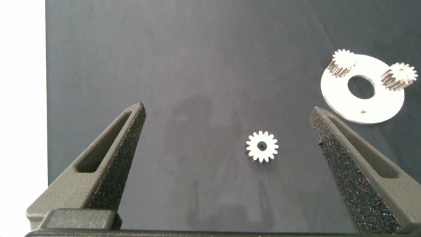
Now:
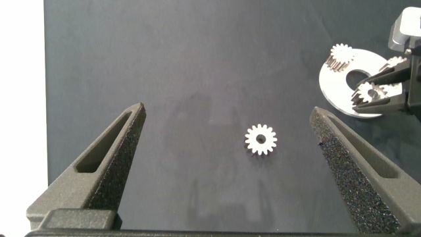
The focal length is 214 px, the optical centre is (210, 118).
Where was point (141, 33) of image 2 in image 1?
[142, 38]
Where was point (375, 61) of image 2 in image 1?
[377, 67]
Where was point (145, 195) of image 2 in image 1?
[146, 202]
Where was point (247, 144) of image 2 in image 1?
[248, 151]
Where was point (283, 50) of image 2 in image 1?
[284, 55]
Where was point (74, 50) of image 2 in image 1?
[75, 55]
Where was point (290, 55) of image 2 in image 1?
[291, 61]
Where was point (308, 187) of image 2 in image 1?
[309, 195]
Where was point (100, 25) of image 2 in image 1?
[101, 30]
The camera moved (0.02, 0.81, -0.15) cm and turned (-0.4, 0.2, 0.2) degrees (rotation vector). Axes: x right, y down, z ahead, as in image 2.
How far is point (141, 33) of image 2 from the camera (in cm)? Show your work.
In image 1: (142, 38)
Lens distortion: small
With the camera's turn undone = (142, 38) rotated by (0.4, -0.2, -0.2) degrees = (141, 36)
Disparity in y = 36 − 33 = 3 px, too small to triangulate
Depth by eye ≈ 47.1 cm
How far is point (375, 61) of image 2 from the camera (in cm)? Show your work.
In image 1: (377, 67)
Lens distortion: small
With the camera's turn undone = (377, 67) rotated by (0.4, -0.2, -0.2) degrees = (376, 65)
Disparity in y = 65 − 61 = 4 px, too small to triangulate
Depth by eye ≈ 40.6 cm
